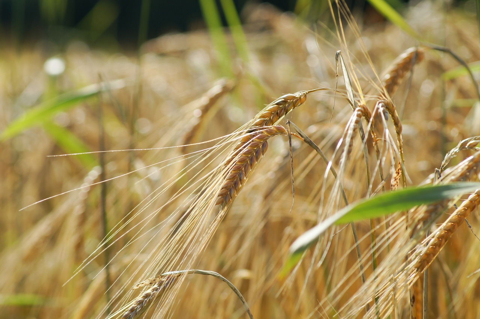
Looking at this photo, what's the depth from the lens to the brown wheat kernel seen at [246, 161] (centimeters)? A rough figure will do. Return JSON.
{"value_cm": 37}

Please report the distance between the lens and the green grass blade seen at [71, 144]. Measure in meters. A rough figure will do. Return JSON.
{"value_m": 0.68}

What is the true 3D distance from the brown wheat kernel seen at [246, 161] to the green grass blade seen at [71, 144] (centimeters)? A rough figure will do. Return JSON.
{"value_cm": 37}

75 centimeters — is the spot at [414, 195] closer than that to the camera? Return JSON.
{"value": true}

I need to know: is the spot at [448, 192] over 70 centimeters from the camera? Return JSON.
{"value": false}

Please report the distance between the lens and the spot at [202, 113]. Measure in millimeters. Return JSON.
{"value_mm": 572}

